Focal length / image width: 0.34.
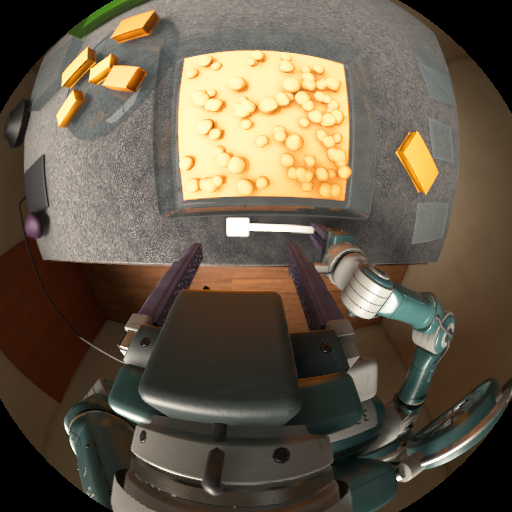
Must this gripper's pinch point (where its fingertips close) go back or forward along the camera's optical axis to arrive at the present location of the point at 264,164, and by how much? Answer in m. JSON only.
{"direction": "forward", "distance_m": 0.146}

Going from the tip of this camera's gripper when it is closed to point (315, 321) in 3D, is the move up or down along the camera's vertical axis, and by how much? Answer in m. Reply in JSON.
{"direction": "down", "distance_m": 0.039}

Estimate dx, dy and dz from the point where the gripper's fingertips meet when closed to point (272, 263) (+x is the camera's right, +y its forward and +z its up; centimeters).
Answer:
(5.4, 28.3, -2.4)

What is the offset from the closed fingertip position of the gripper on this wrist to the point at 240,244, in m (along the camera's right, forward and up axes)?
(-0.026, 0.257, 0.023)

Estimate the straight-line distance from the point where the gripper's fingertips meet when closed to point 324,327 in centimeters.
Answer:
10.9

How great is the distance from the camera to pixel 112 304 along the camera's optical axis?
1508 millimetres

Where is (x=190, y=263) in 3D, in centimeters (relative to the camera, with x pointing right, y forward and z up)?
(-5.1, 13.2, -0.6)

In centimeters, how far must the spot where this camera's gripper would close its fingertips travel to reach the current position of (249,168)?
22.4

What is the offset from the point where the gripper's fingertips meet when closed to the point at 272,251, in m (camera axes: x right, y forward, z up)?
(0.052, 0.268, 0.006)

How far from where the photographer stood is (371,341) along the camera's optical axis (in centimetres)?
153.9

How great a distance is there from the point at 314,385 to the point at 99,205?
0.594 meters

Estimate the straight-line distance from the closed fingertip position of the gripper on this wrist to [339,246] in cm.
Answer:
16.6

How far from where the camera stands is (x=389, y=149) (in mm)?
306

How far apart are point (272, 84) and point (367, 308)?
0.419 m

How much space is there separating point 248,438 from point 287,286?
1.412 metres

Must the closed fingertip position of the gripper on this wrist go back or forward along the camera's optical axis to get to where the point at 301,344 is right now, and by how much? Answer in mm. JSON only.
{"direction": "back", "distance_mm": 112}

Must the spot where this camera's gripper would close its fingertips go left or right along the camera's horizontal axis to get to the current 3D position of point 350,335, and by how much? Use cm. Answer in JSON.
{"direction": "right", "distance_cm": 5.5}

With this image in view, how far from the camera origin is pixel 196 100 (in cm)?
23.2

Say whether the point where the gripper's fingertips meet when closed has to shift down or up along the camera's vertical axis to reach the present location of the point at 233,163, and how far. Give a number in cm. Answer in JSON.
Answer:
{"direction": "up", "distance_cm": 16.6}

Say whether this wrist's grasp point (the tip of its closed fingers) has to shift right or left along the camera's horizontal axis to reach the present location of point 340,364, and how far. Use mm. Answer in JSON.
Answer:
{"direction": "right", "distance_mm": 40}
